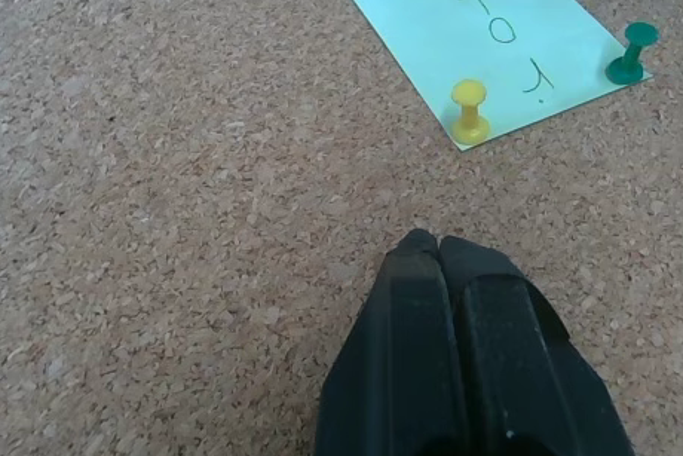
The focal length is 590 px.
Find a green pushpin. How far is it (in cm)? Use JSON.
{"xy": [627, 70], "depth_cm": 13.3}
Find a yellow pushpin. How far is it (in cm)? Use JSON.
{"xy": [471, 129], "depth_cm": 12.3}
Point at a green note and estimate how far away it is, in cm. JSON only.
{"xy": [462, 5], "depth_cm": 15.0}
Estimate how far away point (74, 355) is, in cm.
9.8
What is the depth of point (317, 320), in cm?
10.3
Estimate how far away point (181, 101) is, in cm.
13.0
